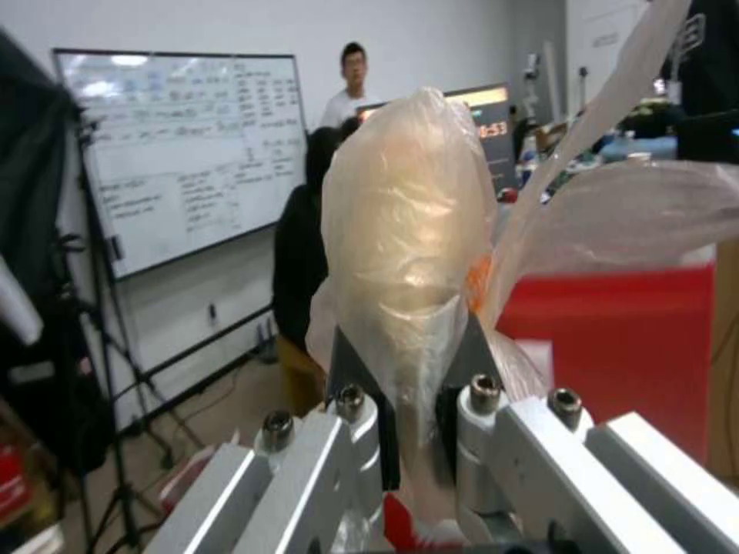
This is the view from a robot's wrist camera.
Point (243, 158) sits 9 feet from the camera.
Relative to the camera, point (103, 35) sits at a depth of 7 feet.
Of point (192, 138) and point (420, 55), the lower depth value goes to point (192, 138).
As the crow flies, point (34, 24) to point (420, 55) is 11 feet.
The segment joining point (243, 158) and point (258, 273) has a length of 2 feet.
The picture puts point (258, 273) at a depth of 10 feet.
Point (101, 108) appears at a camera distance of 7 feet.
